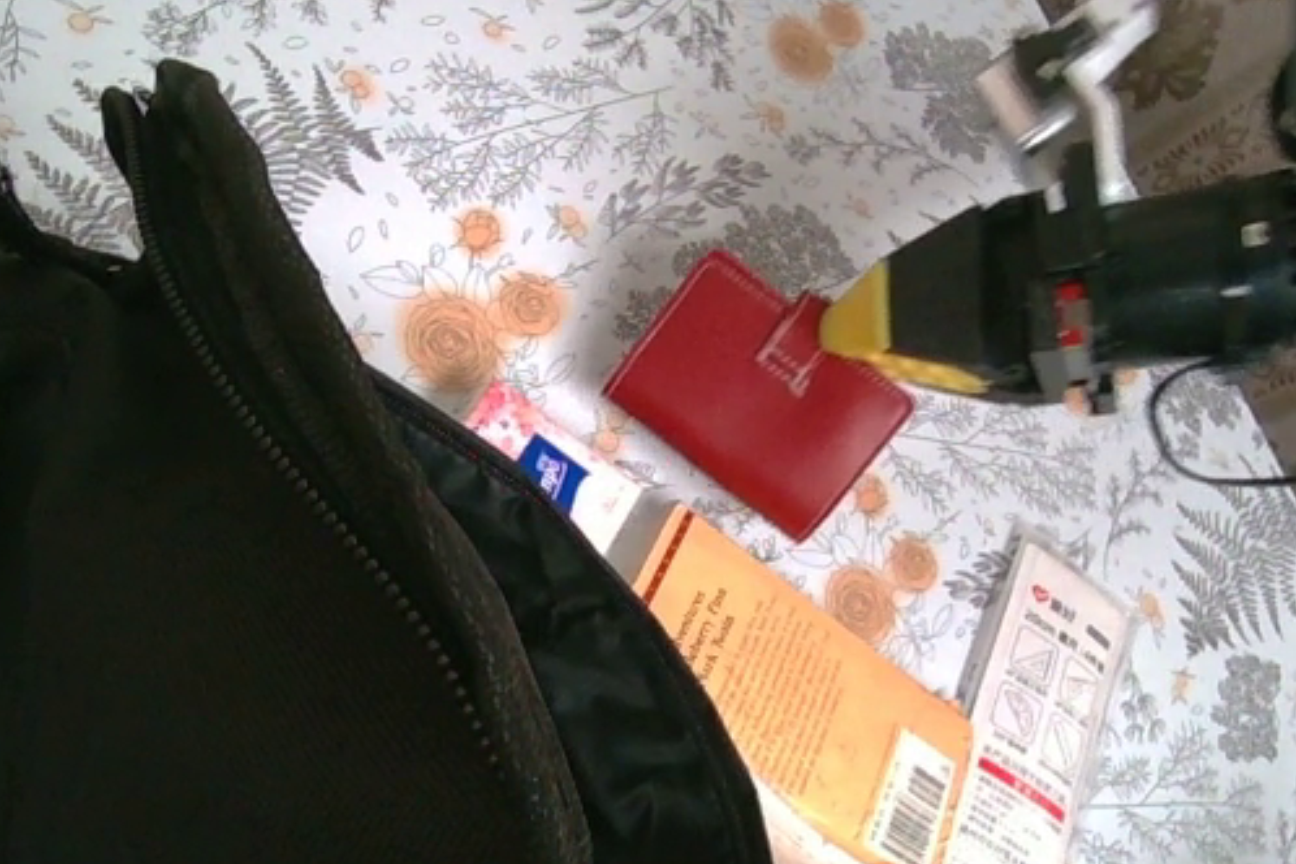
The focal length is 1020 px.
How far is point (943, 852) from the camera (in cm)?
42.5
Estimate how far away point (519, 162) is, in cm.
45.6
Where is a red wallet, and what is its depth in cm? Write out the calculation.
Pixel: (729, 376)
Edge pixels: (665, 308), (867, 464)
Apparent size = sqrt((867 - 665)^2 + (464 - 308)^2) = 255 px
True size: about 10.4 cm
Depth = focal length * true size / apparent size = 1020 * 10.4 / 255 = 41.6 cm
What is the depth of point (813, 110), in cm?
53.6
